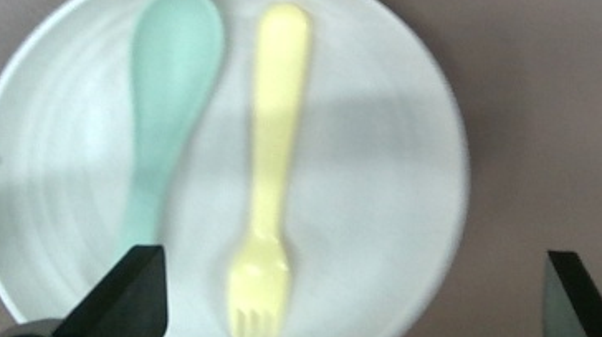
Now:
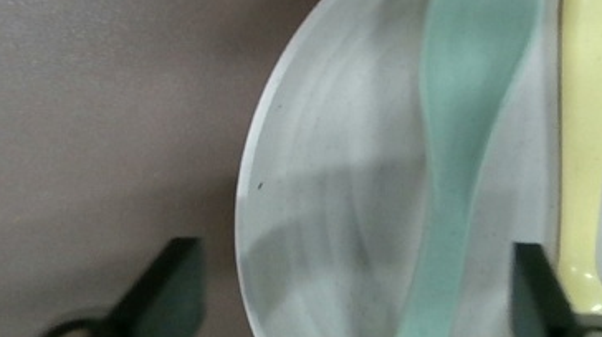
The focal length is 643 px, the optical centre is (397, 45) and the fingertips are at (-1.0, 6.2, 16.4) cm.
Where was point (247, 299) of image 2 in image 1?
out of view
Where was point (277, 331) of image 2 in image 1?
[6, 261]
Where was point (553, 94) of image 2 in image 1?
[251, 101]
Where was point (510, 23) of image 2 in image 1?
[201, 50]
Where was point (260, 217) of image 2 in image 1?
out of view
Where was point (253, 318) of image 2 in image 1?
out of view
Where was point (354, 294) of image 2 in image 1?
[86, 240]
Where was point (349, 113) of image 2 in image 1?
[84, 106]
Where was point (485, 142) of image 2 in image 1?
[181, 137]
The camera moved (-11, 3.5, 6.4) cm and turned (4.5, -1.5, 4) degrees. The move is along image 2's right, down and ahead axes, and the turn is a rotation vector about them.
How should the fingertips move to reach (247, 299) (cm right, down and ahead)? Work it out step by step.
Match in image 1: out of view, so can't triangulate
Estimated depth: about 18.5 cm
Right of the camera = (x - centre x) * depth / focal length = (247 - 397) * 18.5 / 643 = -4.3 cm
Down from the camera = (y - centre y) * depth / focal length = (299 - 45) * 18.5 / 643 = 7.3 cm
Offset = (right, down, depth) - fingertips = (-4.3, 7.3, 18.5) - (-1.0, 6.2, 16.4) = (-3.3, 1.1, 2.1) cm
Between the fingers? no
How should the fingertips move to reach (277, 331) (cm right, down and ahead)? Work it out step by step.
Match in image 1: (6, 261)
Lens distortion: small
Corrected for the turn = (6, 261) rotated by (-4.5, 1.5, -4) degrees = (35, 342)
Shift in x = 35 - 277 = -242 px
Pixels from centre = 35 - 397 = -362 px
Depth = (focal length * move right - pixels from centre * move ahead) / shift = (643 * (-11) - (-362) * 6.4) / (-242) = (-7073 - (-2316.8)) / (-242) = -4756.2 / (-242) = 19.7 cm
Right of the camera = (x - centre x) * depth / focal length = (277 - 397) * 19.7 / 643 = -3.7 cm
Down from the camera = (y - centre y) * depth / focal length = (331 - 45) * 19.7 / 643 = 8.8 cm
Offset = (right, down, depth) - fingertips = (-3.7, 8.8, 19.7) - (-1.0, 6.2, 16.4) = (-2.7, 2.6, 3.3) cm
Between the fingers? no
